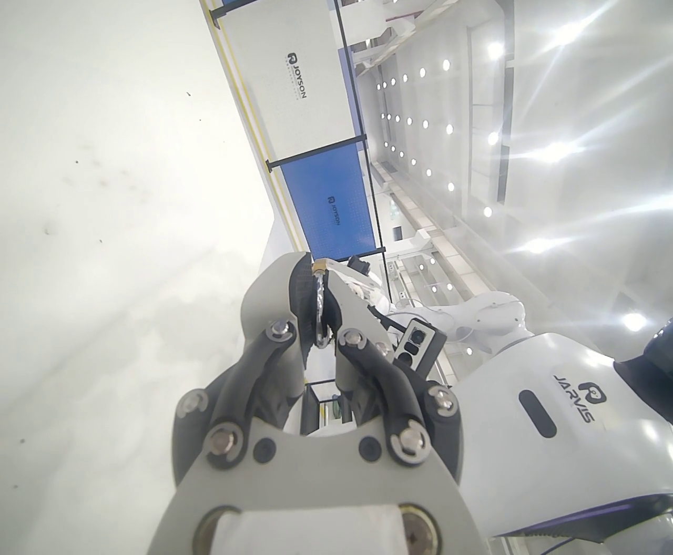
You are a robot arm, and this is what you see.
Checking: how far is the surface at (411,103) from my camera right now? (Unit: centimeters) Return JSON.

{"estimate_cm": 650.5}

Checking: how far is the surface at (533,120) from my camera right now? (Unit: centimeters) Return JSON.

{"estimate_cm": 352.4}

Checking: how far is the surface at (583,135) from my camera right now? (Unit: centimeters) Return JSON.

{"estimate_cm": 287.4}

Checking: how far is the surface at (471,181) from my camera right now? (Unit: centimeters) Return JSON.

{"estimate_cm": 535.9}

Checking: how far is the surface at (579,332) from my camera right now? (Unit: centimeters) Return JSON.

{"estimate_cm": 354.4}

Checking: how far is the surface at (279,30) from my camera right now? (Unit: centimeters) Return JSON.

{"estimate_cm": 226.8}

